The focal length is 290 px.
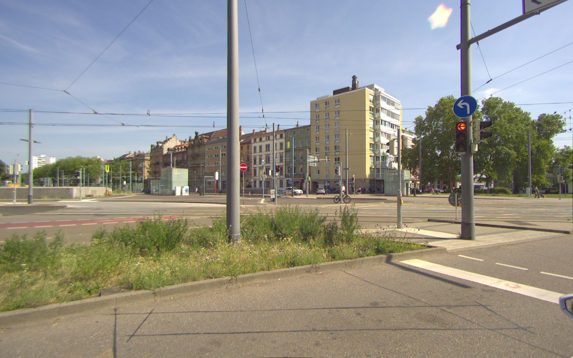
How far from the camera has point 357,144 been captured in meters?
66.5

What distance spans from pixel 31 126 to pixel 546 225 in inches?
1276

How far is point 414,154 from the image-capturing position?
64563 mm

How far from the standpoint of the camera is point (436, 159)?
6443 cm

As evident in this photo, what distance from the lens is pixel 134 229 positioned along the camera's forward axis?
19.9 feet

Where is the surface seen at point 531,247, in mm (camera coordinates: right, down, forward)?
(5742, 1502, 6952)

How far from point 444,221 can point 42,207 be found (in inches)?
901

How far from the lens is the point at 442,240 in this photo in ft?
24.8

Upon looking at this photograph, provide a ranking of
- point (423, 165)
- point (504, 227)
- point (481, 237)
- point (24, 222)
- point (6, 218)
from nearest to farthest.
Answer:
point (481, 237), point (504, 227), point (24, 222), point (6, 218), point (423, 165)

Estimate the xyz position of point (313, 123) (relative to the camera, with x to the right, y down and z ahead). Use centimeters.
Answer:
(630, -1417, 7500)

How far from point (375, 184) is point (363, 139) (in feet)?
36.4

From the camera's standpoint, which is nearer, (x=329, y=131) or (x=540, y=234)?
(x=540, y=234)

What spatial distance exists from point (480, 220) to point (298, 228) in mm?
8258

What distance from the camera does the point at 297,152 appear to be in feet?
258

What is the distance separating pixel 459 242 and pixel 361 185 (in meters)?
58.7

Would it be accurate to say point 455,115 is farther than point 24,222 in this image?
No

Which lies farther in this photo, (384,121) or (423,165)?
(384,121)

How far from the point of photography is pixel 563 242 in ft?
24.9

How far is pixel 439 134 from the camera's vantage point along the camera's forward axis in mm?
61204

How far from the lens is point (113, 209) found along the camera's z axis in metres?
17.5

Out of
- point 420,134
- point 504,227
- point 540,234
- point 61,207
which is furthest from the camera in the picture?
point 420,134

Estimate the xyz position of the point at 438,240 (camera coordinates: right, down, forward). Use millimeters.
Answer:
(3803, 1454, 7470)

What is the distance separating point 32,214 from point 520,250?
19020 mm
